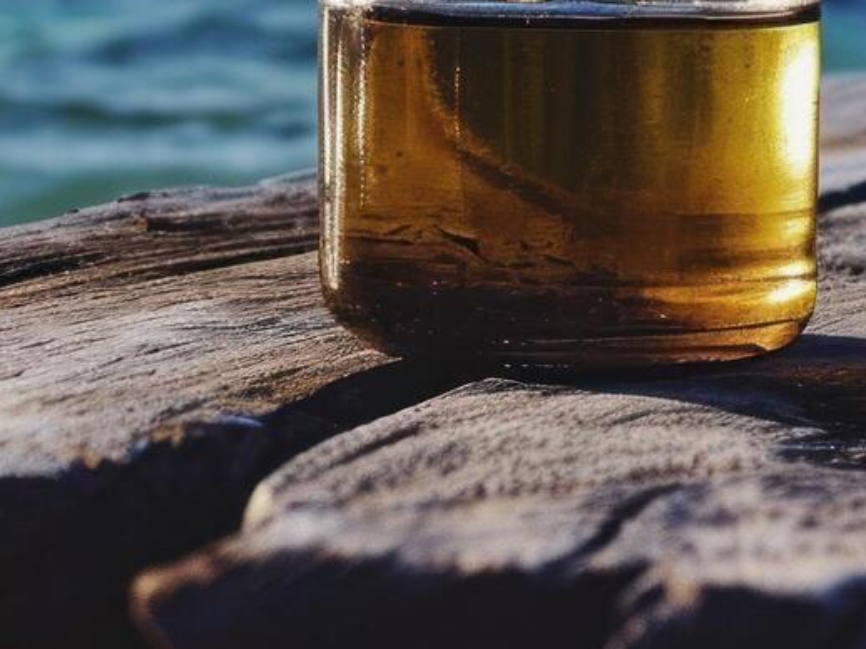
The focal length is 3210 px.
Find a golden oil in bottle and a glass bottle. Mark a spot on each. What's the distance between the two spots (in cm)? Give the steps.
Golden oil in bottle: pixel (569, 183), depth ≈ 50.7 cm
Glass bottle: pixel (569, 45), depth ≈ 50.7 cm
Offset across the image ≈ 2.1 cm
Depth offset = 50.7 - 50.7 = 0.0 cm
Distance = sqrt(offset across the image^2 + depth offset^2) = sqrt(2.1^2 + 0.0^2) = 2.1 cm
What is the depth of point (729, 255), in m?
0.516
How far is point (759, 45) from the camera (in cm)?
51.9
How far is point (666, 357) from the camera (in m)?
0.513
